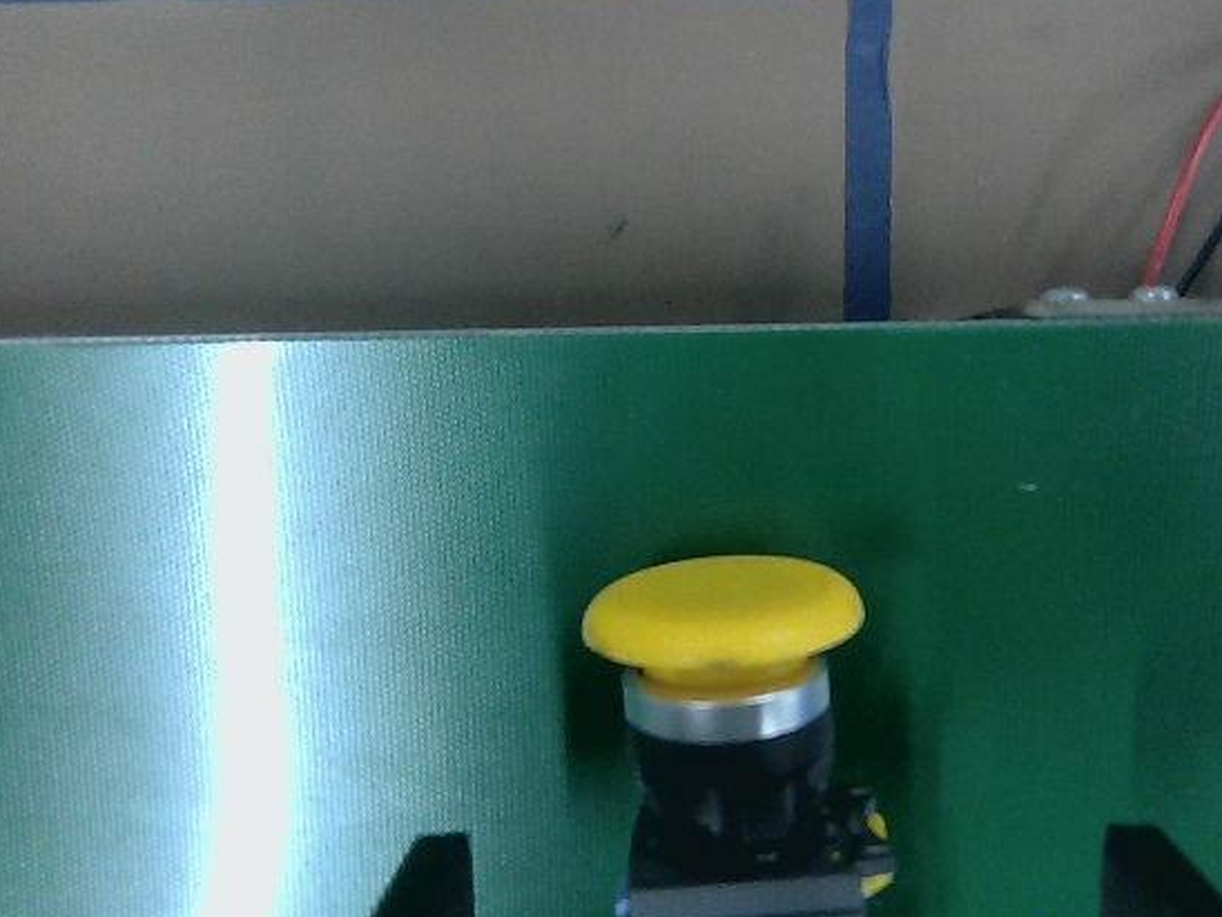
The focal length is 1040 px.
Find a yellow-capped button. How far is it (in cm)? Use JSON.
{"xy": [723, 625], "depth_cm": 14.5}
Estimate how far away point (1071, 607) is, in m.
0.17
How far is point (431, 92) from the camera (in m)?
0.23
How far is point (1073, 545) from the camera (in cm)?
16.6
